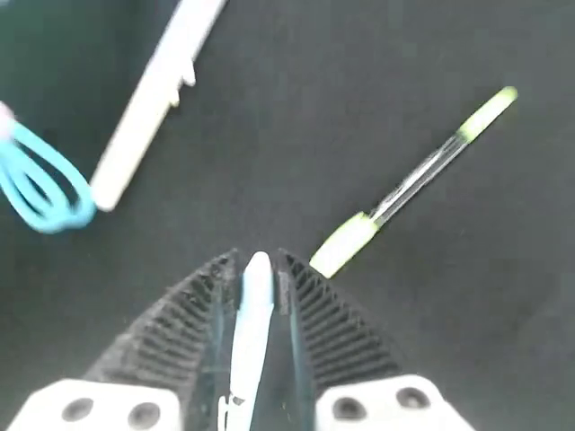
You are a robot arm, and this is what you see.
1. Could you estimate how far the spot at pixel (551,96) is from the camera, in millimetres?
~235 millimetres
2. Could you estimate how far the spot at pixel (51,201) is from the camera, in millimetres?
~199 millimetres
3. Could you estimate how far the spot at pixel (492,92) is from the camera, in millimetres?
~231 millimetres
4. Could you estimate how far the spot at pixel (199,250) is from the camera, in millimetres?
~223 millimetres
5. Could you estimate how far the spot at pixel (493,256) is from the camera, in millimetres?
~249 millimetres
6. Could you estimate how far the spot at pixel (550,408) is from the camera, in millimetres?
~270 millimetres
